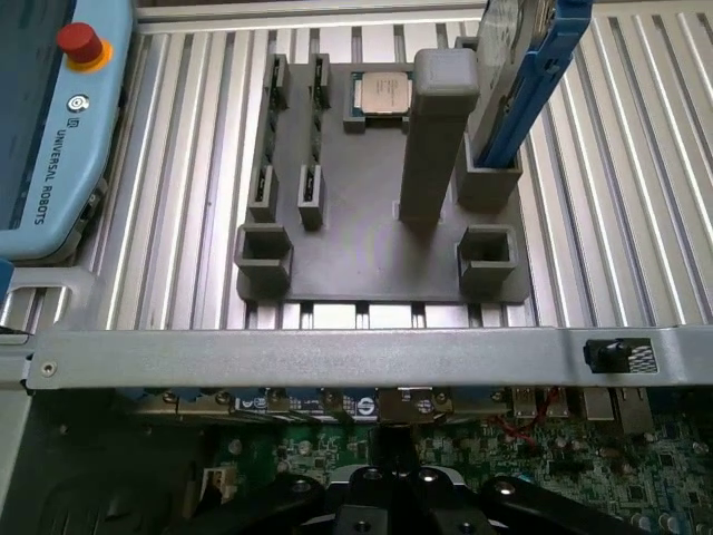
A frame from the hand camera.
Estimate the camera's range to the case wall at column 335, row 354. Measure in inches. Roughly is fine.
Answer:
Around 5 inches
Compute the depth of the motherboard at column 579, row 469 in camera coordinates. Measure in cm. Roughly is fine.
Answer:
Around 25 centimetres
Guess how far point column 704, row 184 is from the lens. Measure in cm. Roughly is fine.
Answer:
Around 34 centimetres
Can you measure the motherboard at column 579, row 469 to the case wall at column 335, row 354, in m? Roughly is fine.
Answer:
Around 0.20 metres
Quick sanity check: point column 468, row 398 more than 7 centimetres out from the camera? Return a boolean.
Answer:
True
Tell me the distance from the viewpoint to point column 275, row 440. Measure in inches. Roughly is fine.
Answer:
Around 10 inches
